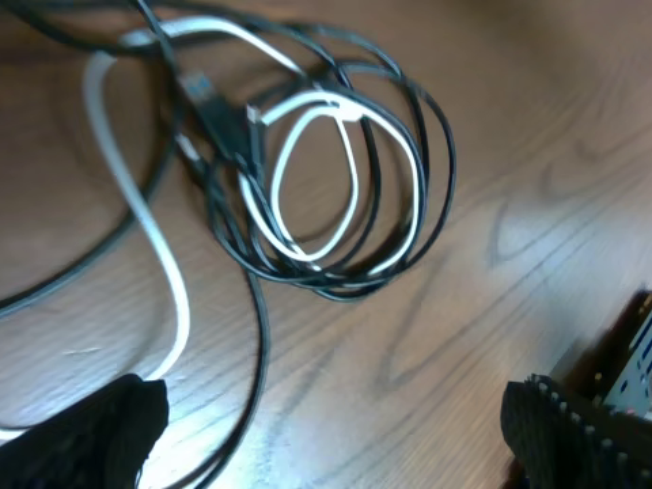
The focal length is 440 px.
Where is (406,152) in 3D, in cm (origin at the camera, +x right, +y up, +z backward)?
(5.5, 6.2, -29.9)

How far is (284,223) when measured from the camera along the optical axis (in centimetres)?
24.9

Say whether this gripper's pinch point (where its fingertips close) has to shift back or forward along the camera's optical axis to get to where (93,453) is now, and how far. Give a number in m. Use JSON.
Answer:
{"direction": "back", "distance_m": 0.017}

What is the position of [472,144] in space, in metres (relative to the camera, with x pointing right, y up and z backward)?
(0.114, 0.077, -0.339)

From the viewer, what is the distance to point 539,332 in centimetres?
38.3

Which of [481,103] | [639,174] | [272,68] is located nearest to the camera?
[272,68]

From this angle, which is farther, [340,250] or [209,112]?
[340,250]

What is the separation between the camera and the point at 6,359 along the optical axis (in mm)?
179

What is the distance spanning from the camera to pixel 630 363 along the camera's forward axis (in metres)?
0.415

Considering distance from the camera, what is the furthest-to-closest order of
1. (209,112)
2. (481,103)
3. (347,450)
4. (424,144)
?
(481,103) → (424,144) → (347,450) → (209,112)

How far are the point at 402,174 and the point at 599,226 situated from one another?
0.275 metres

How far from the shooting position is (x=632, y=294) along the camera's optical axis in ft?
1.587

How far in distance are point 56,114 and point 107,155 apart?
25mm

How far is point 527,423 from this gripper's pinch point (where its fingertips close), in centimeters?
4.3

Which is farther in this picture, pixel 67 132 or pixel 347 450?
pixel 347 450

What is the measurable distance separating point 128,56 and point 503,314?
31.5 cm

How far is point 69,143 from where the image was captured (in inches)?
7.59

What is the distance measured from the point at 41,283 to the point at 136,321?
0.137 ft

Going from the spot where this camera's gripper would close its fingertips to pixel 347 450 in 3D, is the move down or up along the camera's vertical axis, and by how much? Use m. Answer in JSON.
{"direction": "down", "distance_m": 0.092}

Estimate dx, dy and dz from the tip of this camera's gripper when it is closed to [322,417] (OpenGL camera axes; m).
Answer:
(-0.003, -0.068, -0.165)

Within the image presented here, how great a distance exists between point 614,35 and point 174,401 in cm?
56.1

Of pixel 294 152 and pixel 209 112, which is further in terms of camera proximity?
pixel 294 152

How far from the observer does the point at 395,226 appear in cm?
29.4

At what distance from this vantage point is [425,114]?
31.1 centimetres

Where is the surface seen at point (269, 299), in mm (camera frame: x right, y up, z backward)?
(-31, -30, -243)

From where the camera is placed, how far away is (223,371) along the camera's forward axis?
228 mm

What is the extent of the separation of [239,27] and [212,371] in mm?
180
